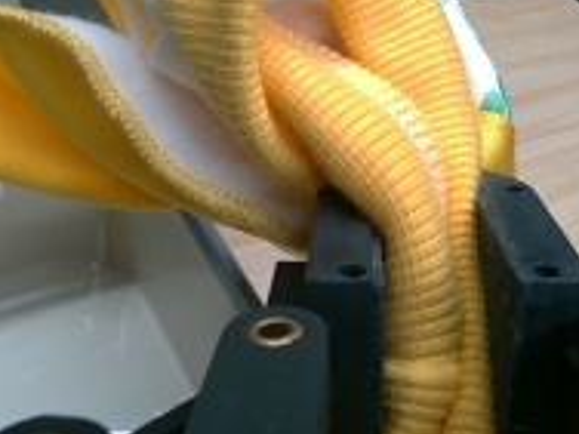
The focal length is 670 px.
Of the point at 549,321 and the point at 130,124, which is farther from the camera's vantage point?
the point at 130,124

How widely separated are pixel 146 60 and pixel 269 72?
0.075 feet

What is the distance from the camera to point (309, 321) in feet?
0.24

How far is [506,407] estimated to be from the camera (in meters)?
0.08

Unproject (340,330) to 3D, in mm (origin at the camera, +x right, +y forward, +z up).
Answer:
(6, 77, -13)

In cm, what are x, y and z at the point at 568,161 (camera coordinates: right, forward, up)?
(20.2, 46.7, 4.0)

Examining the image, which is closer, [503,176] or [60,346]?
[503,176]

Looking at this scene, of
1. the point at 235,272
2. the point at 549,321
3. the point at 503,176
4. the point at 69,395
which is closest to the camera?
the point at 549,321

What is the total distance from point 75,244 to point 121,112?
23.4cm

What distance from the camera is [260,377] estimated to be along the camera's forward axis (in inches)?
2.53

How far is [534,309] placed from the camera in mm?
74

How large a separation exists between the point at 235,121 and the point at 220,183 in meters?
0.01

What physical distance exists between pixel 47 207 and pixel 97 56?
216 millimetres

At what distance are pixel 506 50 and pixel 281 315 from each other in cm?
53.3

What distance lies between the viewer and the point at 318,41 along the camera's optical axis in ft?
0.34

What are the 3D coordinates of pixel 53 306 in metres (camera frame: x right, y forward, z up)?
(-0.106, 0.318, -0.040)

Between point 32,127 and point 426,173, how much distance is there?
75mm

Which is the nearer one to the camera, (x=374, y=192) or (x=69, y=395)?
(x=374, y=192)

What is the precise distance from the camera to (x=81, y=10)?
153.4cm

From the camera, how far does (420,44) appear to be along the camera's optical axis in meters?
0.10

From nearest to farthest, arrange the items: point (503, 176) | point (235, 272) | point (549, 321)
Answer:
point (549, 321) → point (503, 176) → point (235, 272)

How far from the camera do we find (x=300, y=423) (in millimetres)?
58

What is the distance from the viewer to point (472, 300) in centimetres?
9.0
